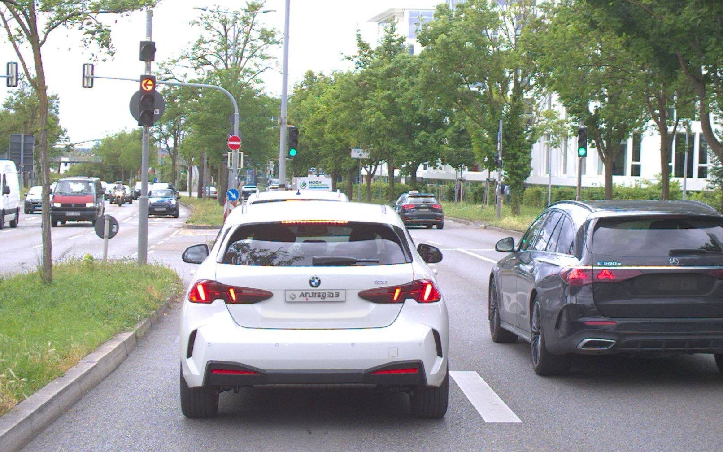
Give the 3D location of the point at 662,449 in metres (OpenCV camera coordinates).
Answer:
(1.83, 1.35, 9.38)

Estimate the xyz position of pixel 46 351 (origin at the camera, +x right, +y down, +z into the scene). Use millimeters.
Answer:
(-2584, 1022, 12584)

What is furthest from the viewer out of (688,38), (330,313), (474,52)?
(474,52)

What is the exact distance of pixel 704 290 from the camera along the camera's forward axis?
444 inches

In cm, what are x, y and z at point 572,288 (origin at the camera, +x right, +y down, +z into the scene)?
(164, 48, 1200)

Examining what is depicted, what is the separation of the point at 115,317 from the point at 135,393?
12.9 feet

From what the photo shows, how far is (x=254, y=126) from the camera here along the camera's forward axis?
67.5 m

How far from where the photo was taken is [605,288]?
1147 cm

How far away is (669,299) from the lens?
36.3 ft

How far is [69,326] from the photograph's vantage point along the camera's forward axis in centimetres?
1434

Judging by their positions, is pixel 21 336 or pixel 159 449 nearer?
pixel 159 449

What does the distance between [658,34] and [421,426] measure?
28.3 meters

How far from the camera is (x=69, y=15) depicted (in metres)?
19.4

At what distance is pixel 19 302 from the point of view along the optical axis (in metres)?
17.1

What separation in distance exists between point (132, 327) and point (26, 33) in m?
5.54

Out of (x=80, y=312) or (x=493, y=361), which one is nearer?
(x=493, y=361)

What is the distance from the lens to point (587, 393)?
39.8 ft

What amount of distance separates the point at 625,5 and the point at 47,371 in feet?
87.9

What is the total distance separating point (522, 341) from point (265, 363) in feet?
19.2

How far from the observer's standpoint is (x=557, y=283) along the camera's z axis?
12.8 metres

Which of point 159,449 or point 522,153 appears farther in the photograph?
point 522,153

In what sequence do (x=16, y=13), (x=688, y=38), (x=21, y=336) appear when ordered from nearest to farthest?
(x=21, y=336), (x=16, y=13), (x=688, y=38)

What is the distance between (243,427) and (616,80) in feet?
107
